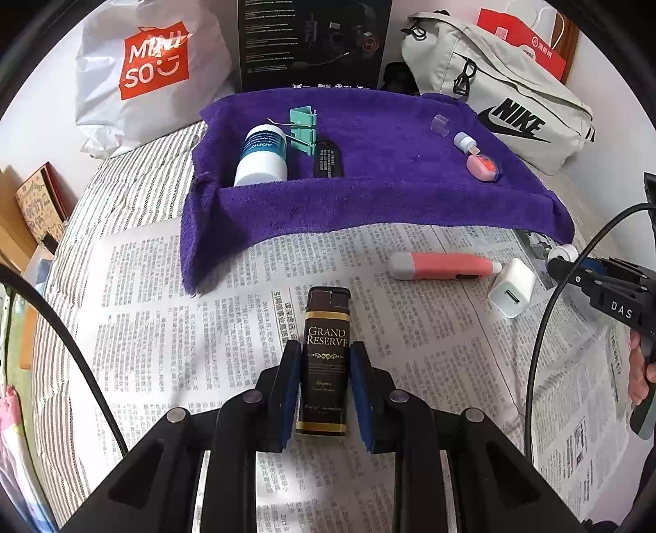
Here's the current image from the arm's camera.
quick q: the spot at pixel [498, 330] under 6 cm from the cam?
nope
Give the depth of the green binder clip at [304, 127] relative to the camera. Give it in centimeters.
around 18.7 cm
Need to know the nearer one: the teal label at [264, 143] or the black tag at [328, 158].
the teal label
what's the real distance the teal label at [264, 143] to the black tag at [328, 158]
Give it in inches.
around 2.2 in
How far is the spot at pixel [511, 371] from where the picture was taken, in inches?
around 4.8 in
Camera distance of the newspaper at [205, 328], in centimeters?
around 12.9 cm
